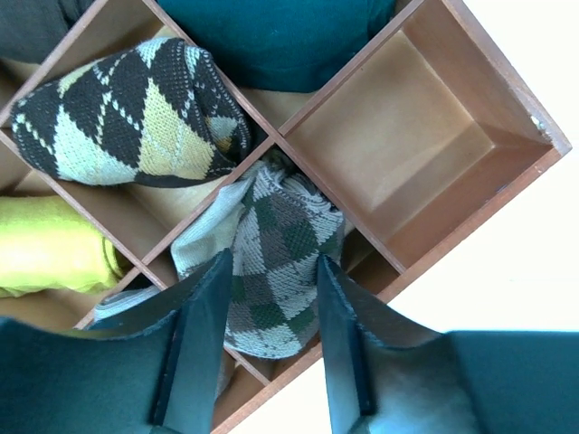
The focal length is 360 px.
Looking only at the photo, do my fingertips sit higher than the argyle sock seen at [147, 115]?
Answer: no
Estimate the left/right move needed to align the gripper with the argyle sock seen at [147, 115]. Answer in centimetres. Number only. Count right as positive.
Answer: -4.6
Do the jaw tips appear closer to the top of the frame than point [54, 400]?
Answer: yes
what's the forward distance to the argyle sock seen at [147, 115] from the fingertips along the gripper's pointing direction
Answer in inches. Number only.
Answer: 1.2
